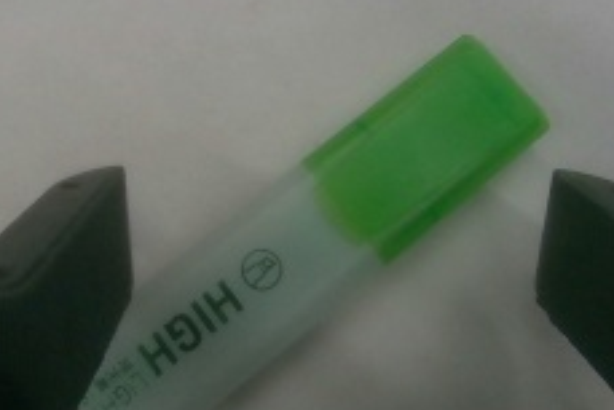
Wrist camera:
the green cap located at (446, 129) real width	2.3 cm.
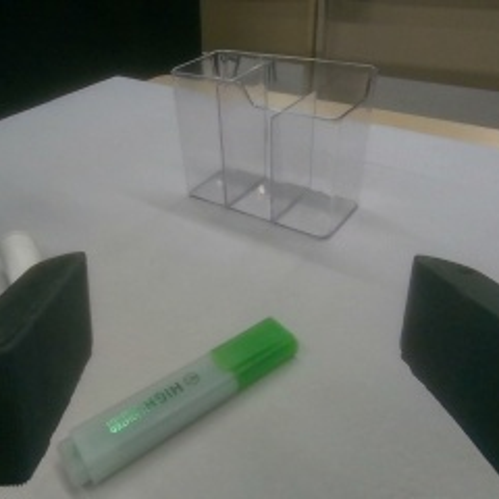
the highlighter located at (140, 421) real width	2.2 cm.
